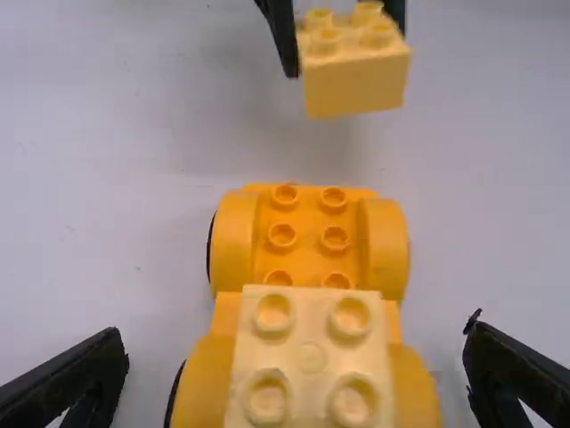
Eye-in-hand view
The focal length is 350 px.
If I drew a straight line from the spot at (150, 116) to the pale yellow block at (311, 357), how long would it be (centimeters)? 15.3
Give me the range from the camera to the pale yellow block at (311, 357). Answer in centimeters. 7.0
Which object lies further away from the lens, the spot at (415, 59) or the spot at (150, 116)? spot at (415, 59)
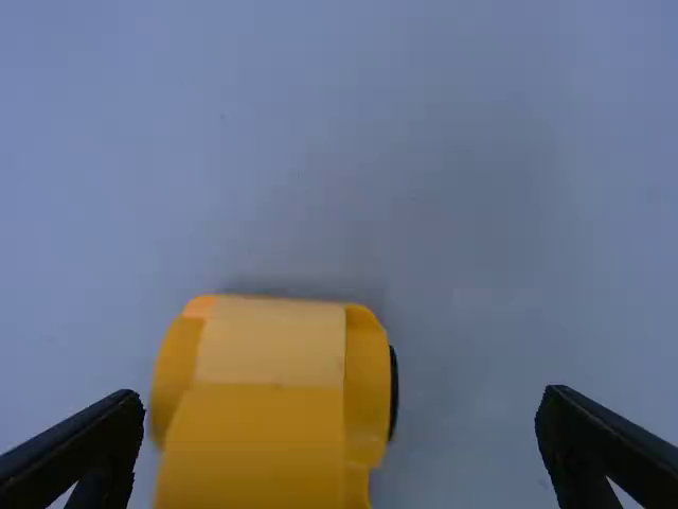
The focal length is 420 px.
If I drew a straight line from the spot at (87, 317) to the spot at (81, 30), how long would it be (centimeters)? 9.1
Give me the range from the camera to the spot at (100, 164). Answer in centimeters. 13.1
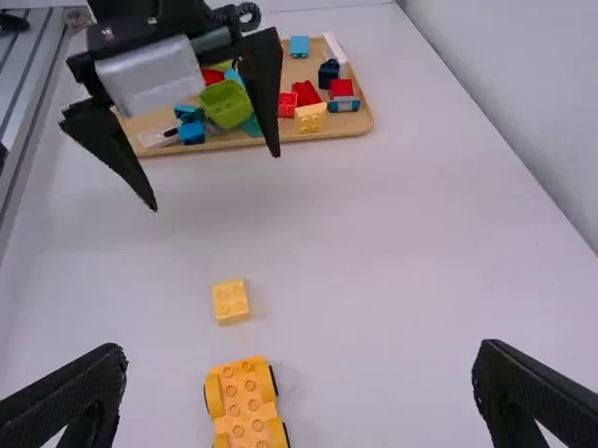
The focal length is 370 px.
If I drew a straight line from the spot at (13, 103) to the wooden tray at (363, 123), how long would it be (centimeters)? 49.4
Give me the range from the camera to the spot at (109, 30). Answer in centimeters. 17.5
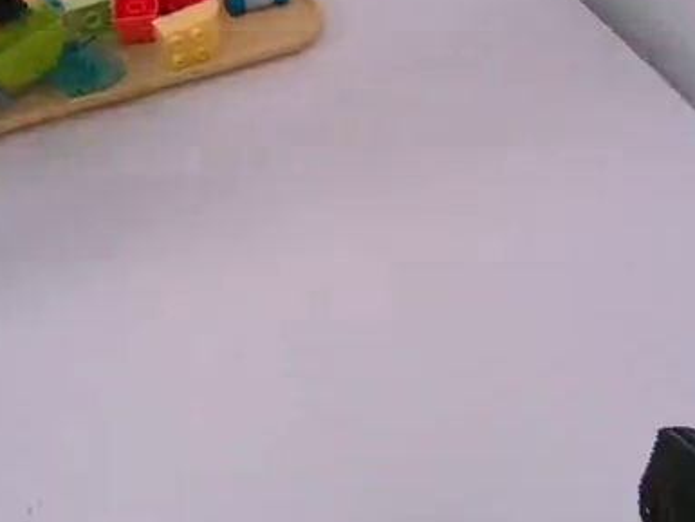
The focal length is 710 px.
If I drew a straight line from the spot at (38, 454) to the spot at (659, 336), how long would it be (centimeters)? 31.4
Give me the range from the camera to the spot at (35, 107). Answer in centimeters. 46.0
